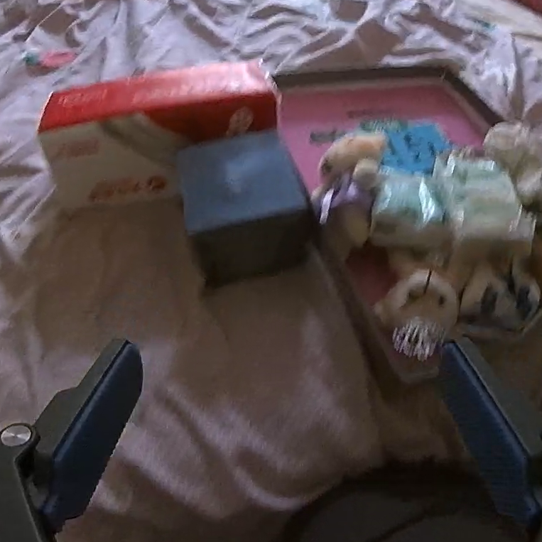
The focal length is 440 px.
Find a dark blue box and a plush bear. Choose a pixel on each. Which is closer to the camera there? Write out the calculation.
Dark blue box: at (245, 206), depth ≈ 25.8 cm
Plush bear: at (349, 160), depth ≈ 29.4 cm
Compare the depths: 25.8 < 29.4
Closer to the camera: dark blue box
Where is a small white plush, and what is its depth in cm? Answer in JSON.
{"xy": [415, 302], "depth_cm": 24.1}
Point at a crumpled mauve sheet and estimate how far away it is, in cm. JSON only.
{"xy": [192, 14], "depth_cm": 53.4}
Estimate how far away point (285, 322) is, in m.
0.270
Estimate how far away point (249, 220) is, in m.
0.255
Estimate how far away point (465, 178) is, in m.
0.265
